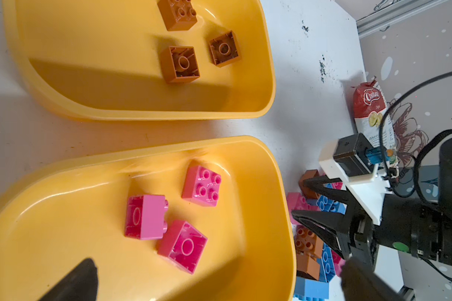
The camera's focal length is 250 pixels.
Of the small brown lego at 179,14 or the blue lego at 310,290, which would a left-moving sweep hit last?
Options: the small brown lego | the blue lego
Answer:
the small brown lego
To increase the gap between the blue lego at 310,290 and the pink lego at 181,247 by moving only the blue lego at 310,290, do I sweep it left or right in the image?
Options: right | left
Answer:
right
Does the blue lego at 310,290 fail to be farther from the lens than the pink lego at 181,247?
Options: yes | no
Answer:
no
